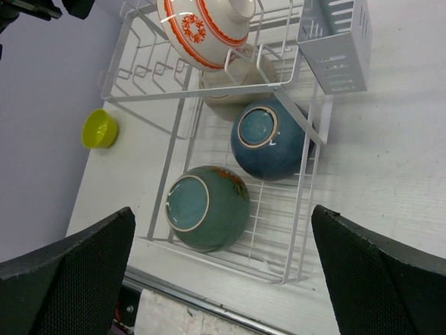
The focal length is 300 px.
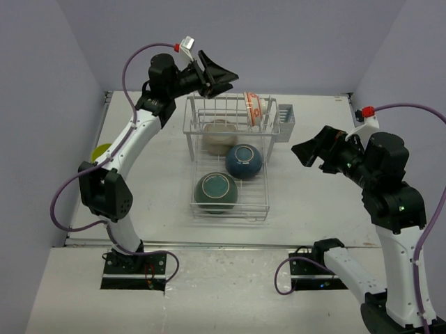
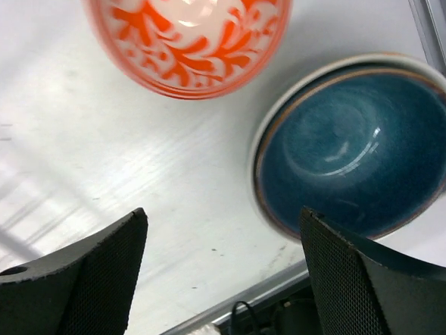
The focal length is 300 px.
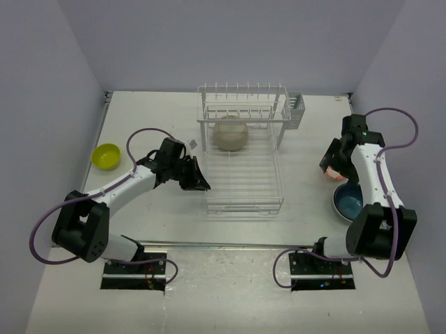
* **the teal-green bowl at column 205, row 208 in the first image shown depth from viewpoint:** 46 cm
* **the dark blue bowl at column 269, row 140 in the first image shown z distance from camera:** 43 cm
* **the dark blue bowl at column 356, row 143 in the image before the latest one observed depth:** 26 cm
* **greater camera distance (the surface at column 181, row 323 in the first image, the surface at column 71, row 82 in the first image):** The surface at column 71, row 82 in the first image
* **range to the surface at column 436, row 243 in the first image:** 39 cm
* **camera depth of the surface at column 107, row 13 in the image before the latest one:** 18 cm
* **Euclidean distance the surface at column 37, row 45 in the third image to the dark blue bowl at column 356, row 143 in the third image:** 27 cm
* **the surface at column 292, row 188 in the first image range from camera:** 51 cm
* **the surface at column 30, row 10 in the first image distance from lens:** 30 cm
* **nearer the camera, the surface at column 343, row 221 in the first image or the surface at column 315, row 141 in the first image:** The surface at column 343, row 221 in the first image
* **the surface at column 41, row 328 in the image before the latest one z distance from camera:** 6 cm
